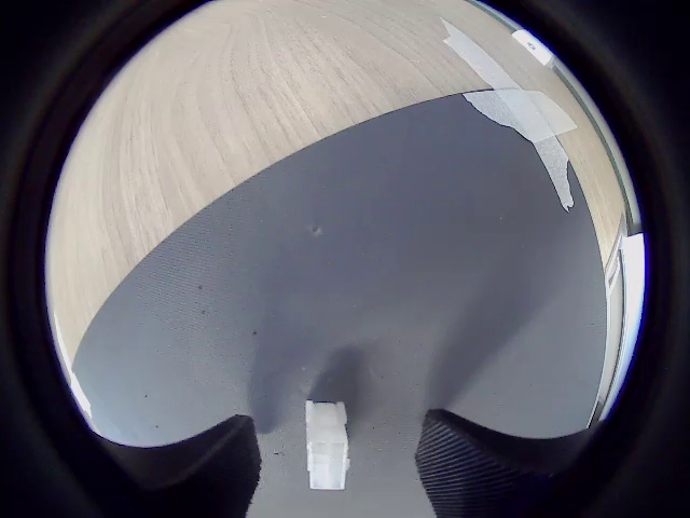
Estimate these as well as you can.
Prompt: Let me know the depth of the point at (x=127, y=307). Measure in inches. Digits only.
Response: 3.2

Prompt: What's the z-distance of the point at (x=173, y=396) from the camera? Measure in inches. Digits only.
Response: 3.2

Prompt: does the point at (x=436, y=149) exceed 2 inches in distance from the camera
Write 1 for yes and 0 for no.
Response: 1

